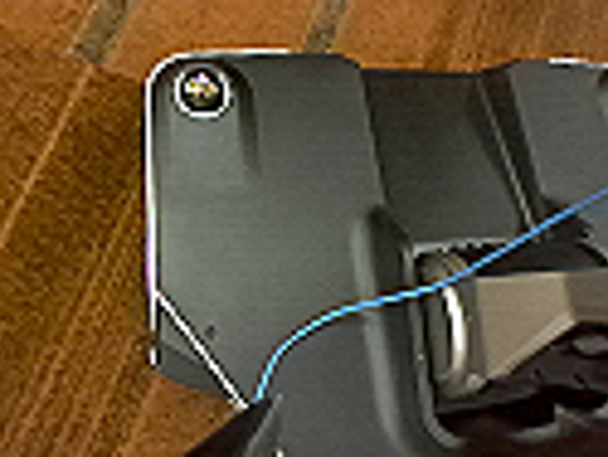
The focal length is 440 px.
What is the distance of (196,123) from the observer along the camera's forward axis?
0.443 metres

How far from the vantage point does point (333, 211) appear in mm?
437

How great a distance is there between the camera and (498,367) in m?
0.325

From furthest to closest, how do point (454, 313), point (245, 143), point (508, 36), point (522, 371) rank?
point (508, 36) > point (245, 143) > point (454, 313) > point (522, 371)

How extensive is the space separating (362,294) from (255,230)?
11.7 cm

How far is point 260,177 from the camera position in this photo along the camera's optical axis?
0.439m

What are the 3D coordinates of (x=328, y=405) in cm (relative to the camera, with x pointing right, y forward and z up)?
(2.1, 37.3, -15.1)

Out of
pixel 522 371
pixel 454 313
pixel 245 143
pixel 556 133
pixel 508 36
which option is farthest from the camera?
pixel 508 36

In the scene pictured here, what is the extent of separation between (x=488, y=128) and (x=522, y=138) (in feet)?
0.137

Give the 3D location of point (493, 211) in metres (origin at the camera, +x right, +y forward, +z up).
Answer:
(0.224, 0.504, 0.020)

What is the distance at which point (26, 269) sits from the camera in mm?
687

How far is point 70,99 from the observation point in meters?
0.721

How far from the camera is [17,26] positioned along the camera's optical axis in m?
0.707

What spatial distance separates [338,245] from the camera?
0.421 m

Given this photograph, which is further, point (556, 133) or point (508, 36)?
point (508, 36)

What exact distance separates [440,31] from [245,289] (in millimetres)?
486

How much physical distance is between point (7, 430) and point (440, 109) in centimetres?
73.6

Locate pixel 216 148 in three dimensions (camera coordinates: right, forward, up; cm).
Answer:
(-8.5, 44.0, 7.9)

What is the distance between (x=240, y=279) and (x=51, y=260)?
1.384 ft

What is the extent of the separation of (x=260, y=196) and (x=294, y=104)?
110 millimetres

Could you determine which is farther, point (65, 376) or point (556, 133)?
point (65, 376)

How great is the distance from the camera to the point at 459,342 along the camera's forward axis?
35.5cm

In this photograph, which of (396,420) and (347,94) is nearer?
(396,420)
